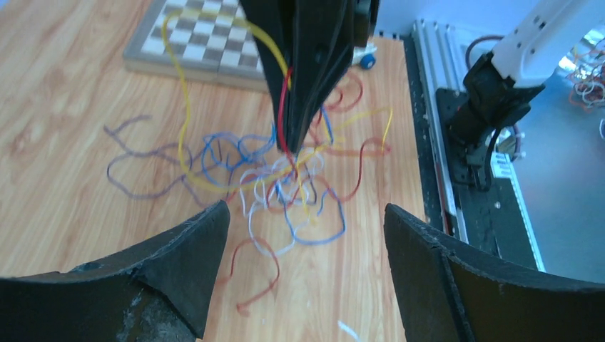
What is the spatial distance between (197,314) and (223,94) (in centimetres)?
43.2

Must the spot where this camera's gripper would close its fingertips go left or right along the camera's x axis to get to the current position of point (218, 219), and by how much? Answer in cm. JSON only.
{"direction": "left", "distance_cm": 3.6}

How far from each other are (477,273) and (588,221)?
1.874ft

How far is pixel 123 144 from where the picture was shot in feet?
1.375

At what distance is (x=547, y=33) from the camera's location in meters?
0.336

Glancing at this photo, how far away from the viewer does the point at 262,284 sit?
36.1cm

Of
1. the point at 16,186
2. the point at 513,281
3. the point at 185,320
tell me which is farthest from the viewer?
the point at 16,186

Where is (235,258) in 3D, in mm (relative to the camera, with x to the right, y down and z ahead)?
(-87, 102, 370)

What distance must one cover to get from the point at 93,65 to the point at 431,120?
0.563 meters

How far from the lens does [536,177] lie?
0.504 m

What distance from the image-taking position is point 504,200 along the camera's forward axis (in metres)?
0.469

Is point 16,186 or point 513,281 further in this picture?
point 16,186

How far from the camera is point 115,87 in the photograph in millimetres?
462

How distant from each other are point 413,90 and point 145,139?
0.473 m

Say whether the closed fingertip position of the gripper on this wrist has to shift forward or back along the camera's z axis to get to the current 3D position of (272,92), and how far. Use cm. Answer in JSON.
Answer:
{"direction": "forward", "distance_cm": 2.9}

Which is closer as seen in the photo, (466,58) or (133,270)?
(133,270)

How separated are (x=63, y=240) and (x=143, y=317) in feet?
1.217

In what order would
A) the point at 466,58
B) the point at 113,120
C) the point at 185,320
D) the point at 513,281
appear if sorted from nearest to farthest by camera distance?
the point at 513,281 → the point at 185,320 → the point at 113,120 → the point at 466,58

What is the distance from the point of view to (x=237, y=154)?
0.441 meters

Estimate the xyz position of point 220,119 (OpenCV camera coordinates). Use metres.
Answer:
(-0.133, -0.083, 0.466)

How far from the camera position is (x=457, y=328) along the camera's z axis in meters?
0.077

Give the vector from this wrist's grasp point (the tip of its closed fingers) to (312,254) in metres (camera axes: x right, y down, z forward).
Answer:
(0.007, 0.083, 0.239)

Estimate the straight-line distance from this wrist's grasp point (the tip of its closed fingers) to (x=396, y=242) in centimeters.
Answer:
4.5

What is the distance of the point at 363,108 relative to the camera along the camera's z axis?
0.524 m

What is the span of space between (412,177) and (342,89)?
0.194 metres

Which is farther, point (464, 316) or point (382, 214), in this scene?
point (382, 214)

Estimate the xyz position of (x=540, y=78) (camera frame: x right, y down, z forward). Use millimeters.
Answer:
(286, -117, 375)
